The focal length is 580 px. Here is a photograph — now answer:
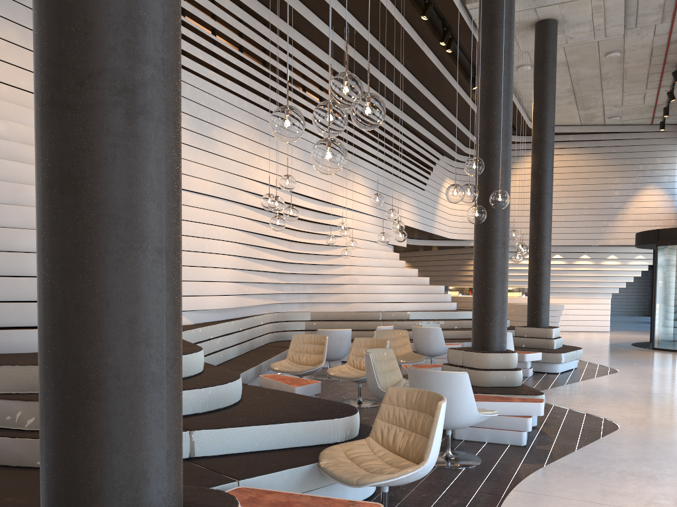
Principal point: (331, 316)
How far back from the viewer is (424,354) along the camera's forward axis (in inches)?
372

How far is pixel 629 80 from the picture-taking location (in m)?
13.2

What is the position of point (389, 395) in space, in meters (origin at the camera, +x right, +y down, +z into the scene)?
(0.37, 0.50, 3.67)

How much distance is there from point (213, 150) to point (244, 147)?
70 centimetres

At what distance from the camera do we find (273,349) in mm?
9344

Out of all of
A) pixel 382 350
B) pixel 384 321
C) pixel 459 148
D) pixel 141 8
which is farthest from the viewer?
pixel 459 148

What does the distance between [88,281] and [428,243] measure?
56.7ft

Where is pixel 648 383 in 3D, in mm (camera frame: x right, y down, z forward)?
(4692, 991, 8641)

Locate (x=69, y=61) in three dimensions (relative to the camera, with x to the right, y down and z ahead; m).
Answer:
(-0.63, -0.62, 1.41)

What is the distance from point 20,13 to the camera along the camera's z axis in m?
4.97

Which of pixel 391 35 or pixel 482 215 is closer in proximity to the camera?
pixel 482 215

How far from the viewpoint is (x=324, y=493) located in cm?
353

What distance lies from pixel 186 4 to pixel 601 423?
22.0ft

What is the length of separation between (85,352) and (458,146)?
1645 centimetres

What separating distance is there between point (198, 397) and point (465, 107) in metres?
12.5

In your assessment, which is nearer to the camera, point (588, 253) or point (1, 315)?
point (1, 315)

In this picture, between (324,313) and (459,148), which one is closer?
(324,313)

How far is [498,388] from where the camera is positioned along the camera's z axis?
6.02 metres

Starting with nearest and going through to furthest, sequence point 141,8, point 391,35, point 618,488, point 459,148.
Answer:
point 141,8 → point 618,488 → point 391,35 → point 459,148

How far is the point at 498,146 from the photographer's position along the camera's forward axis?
6.16m

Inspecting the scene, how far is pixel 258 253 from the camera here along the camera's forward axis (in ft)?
28.7

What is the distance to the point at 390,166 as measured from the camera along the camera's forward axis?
511 inches

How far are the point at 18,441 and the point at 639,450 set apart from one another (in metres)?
4.75
